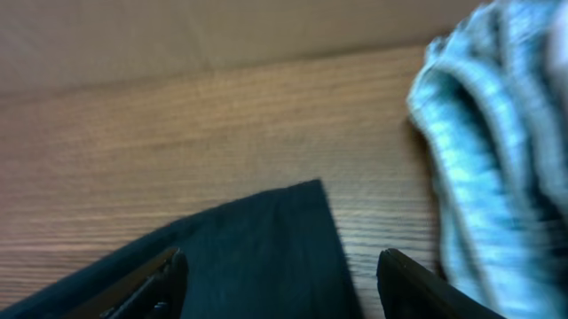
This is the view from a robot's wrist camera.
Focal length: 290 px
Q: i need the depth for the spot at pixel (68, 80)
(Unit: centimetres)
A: 27.4 cm
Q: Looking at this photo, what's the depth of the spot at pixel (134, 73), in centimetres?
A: 26.6 cm
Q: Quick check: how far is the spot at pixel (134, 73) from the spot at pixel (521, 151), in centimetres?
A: 28.9 cm
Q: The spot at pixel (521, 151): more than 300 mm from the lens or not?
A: no
